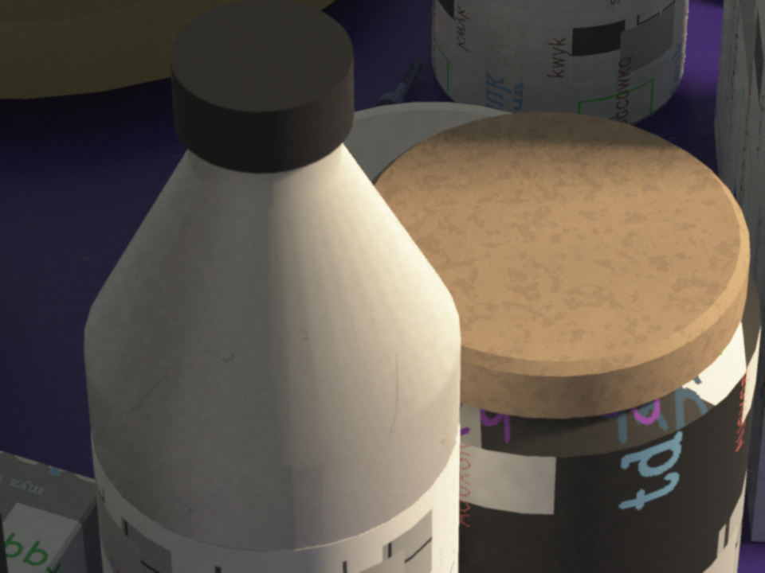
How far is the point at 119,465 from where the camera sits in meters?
0.576

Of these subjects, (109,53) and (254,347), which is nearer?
(254,347)

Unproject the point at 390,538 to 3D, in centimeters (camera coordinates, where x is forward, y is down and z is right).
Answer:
(57.9, 4.4, 0.1)

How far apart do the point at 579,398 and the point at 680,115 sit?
9.59 inches

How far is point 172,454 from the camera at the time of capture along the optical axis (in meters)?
0.561

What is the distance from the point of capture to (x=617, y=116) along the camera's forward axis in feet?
2.755

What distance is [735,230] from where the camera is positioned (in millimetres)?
646

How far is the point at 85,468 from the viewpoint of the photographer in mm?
760

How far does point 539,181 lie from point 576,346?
0.049 meters

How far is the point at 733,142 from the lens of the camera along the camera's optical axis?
79.3 centimetres

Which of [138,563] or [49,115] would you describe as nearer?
[138,563]

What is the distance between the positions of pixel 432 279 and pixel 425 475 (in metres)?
0.034

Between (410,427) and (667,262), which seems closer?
(410,427)

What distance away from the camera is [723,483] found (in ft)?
2.164

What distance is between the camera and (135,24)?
0.869m

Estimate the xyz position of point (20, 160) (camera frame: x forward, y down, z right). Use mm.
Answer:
(842, -32, -92)

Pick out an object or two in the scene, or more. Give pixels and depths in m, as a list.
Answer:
- jar (589,342): 0.623 m

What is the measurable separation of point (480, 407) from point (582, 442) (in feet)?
0.067
